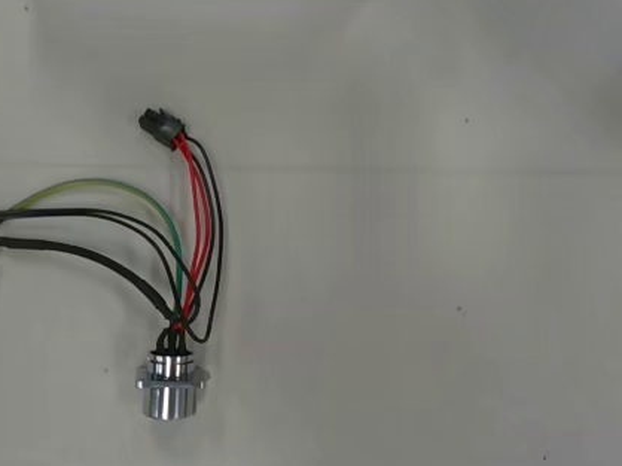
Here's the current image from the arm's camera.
Can u tell how long the plug is
(Unit: mm) Digits only. Answer: 24
35 mm of clearance, enough for the plug? Yes or no? Answer: Yes
Find the depth of the plug. (Unit: mm) Digits only. Answer: 331
Depth of the socket from the viewer? (Unit: mm) Digits only. Answer: 279
